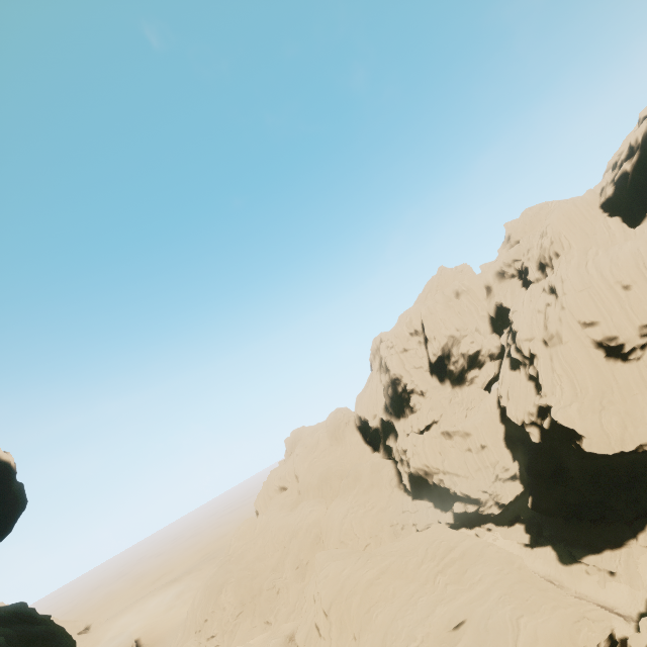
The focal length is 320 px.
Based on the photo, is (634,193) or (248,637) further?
(248,637)

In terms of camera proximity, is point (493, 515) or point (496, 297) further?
point (496, 297)

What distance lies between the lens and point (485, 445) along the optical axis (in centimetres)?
5431

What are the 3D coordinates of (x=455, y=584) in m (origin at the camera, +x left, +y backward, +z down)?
(-14.57, -35.72, 28.85)

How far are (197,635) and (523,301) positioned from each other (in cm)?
8469

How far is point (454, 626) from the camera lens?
3106 centimetres

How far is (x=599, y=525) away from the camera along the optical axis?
44.2 m

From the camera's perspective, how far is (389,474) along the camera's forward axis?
2817 inches

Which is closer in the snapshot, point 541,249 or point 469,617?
point 469,617

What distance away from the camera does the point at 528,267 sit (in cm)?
5869

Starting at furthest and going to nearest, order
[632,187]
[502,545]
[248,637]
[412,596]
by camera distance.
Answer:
[248,637] → [502,545] → [632,187] → [412,596]

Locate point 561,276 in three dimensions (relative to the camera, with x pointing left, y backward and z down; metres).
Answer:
(-34.68, -47.12, -6.85)

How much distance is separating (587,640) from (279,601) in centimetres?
5046

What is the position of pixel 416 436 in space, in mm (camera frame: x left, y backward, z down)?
(-17952, -62781, 21875)

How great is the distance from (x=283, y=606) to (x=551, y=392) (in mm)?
59317

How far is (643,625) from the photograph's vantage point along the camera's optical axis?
1811 centimetres

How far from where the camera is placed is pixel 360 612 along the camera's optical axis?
115 feet

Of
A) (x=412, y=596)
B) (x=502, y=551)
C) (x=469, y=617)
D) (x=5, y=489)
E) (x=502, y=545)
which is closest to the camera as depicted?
(x=5, y=489)

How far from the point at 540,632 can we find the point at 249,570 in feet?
177

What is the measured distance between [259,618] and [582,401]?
6514cm

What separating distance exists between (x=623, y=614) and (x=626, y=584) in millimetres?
3583

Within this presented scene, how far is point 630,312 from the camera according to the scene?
1527 inches

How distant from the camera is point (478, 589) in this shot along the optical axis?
34.4 meters
